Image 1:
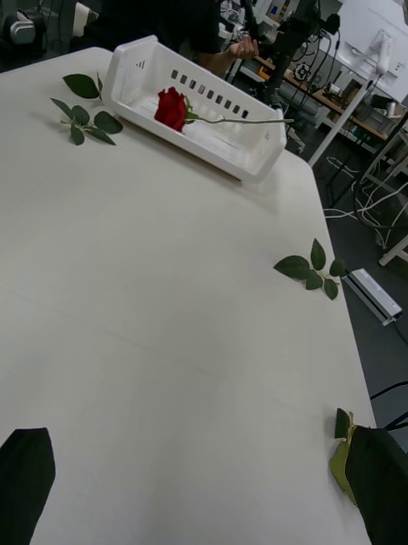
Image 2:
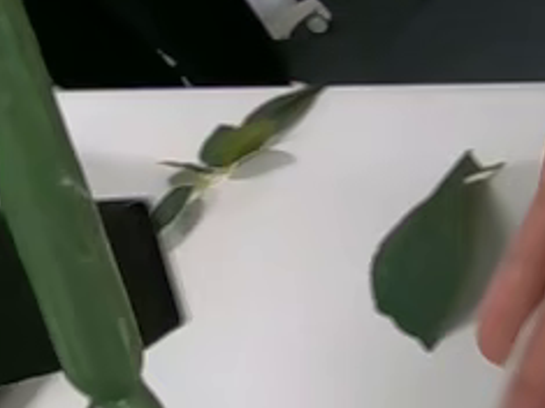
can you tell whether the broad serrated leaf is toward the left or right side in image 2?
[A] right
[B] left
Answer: A
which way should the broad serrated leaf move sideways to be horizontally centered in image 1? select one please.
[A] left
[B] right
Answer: B
